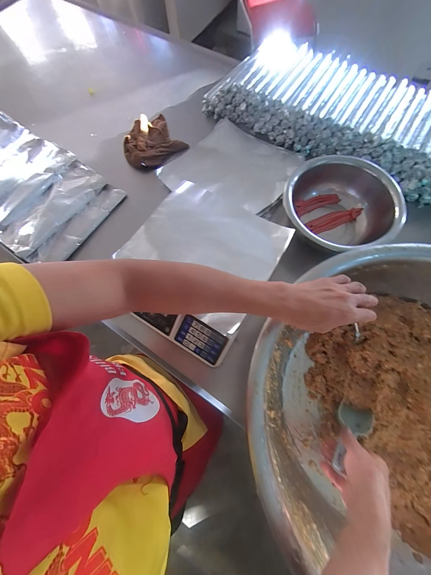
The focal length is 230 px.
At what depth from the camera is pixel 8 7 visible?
1.027 metres

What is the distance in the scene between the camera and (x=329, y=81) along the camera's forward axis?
2.336 feet

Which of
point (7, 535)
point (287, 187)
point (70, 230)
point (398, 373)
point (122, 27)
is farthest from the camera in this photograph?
point (122, 27)

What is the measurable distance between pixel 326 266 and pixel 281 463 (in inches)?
15.21

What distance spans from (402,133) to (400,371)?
2.080 feet

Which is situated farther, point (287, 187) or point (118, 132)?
point (118, 132)

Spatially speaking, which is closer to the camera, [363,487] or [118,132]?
[363,487]

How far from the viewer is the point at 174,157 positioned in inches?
29.65

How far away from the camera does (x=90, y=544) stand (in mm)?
182

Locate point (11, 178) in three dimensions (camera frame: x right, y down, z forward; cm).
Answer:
(-63.7, -33.9, 70.8)

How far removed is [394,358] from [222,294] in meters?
0.422

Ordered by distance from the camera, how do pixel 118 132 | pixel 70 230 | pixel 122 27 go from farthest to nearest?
pixel 122 27, pixel 118 132, pixel 70 230

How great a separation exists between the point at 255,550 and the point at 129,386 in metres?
1.273

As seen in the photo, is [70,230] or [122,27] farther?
[122,27]

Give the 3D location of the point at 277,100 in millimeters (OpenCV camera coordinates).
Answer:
(190, -568, 690)

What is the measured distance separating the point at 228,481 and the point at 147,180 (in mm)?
1363

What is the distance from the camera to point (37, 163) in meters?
0.725

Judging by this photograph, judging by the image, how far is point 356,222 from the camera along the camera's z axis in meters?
0.671

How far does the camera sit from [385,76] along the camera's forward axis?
69.3cm

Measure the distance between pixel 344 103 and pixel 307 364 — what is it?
0.765 metres

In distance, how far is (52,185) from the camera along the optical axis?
0.697m

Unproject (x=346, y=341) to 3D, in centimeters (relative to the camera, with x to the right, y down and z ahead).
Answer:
(30.2, 12.5, 52.1)

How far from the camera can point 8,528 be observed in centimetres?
14.5
